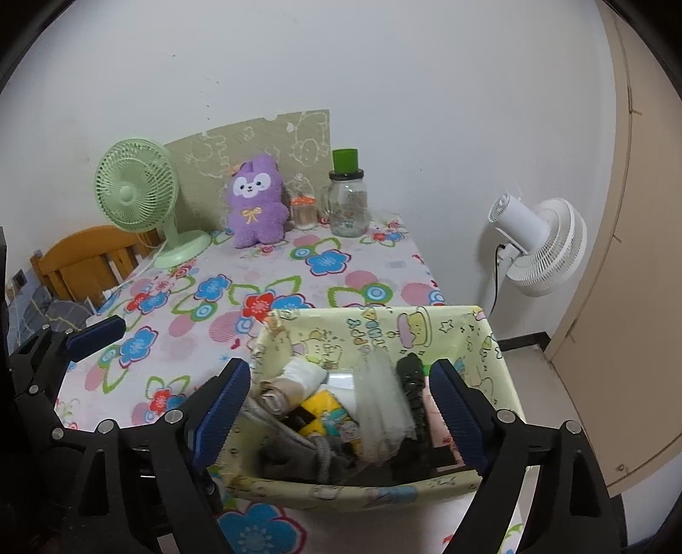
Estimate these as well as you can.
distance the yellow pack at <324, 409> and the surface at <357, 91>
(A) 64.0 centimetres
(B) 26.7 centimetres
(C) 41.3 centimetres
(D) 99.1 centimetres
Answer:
A
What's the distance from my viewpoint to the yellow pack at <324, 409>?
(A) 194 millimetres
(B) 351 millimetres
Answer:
A
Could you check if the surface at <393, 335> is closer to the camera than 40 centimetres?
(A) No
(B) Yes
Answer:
B
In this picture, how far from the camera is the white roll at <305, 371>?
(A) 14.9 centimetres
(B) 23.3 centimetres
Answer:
B
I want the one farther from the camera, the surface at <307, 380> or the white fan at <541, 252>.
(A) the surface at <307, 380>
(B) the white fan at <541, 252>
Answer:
B
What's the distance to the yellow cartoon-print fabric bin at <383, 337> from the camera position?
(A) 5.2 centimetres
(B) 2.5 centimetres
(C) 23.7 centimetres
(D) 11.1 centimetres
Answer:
C
